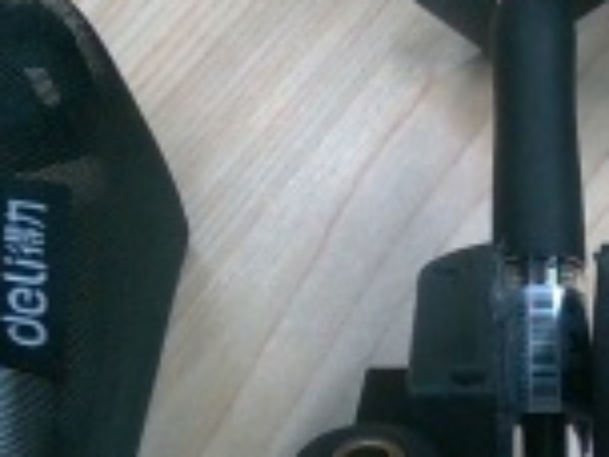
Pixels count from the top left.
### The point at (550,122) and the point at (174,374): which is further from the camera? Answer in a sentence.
My answer is the point at (174,374).

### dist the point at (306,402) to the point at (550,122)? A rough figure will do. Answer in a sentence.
That's roughly 7 centimetres.

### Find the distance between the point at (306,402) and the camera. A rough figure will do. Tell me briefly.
Depth: 16 centimetres.

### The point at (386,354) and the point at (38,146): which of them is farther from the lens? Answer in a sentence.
The point at (386,354) is the farther one.

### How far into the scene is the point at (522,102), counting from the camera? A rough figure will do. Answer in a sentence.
Its depth is about 12 centimetres.

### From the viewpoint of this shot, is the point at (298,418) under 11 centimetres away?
No.

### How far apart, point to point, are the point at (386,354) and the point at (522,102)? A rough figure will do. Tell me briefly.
Roughly 6 centimetres.

